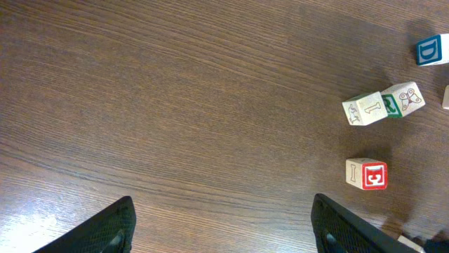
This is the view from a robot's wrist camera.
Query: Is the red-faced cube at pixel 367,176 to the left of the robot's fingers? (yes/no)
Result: No
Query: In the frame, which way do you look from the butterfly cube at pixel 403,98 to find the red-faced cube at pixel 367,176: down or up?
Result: Down
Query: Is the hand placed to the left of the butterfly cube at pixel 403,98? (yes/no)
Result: Yes
